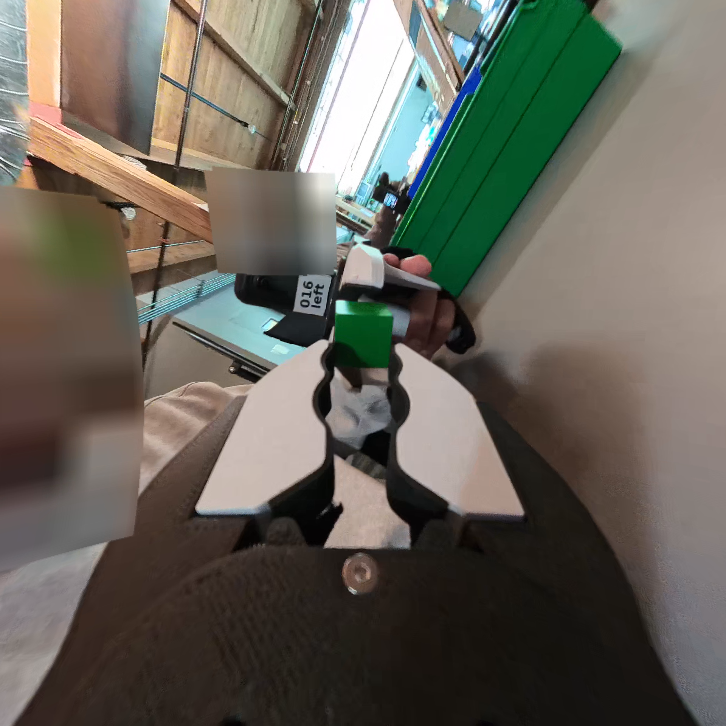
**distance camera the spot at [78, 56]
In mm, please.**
~1705 millimeters

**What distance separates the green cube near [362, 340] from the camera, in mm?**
~136 millimeters

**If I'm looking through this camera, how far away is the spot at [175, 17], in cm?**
~280.6 centimeters

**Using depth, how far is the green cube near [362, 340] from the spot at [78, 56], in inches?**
~110.7 inches

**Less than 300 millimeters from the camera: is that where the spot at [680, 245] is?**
yep

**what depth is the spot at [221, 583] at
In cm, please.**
~4.9 centimeters

